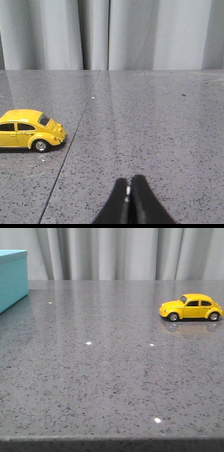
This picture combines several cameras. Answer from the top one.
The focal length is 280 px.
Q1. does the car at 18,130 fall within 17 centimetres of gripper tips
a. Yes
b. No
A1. b

